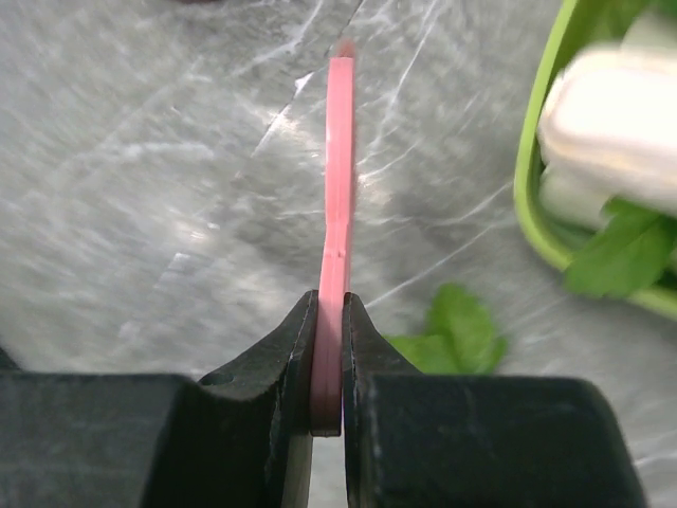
If you measured from the camera, would the spot at pixel x=567, y=23 or the spot at pixel x=500, y=424 be closer? Answer: the spot at pixel x=500, y=424
Could you figure out which of the spot at pixel x=175, y=421 and the spot at pixel x=454, y=267 is farther away? Answer: the spot at pixel x=454, y=267
From where this photo was taken, how far away is the spot at pixel x=129, y=65? Answer: about 43.3cm
Which is closest to the camera between the spot at pixel x=487, y=475 and the spot at pixel x=107, y=341? Answer: the spot at pixel x=487, y=475
Can you estimate how far the spot at pixel x=487, y=475 is from the spot at pixel x=107, y=341? Answer: about 47.9cm
how far is it the spot at pixel x=454, y=267 to the spot at pixel x=500, y=424 Answer: about 34.1cm
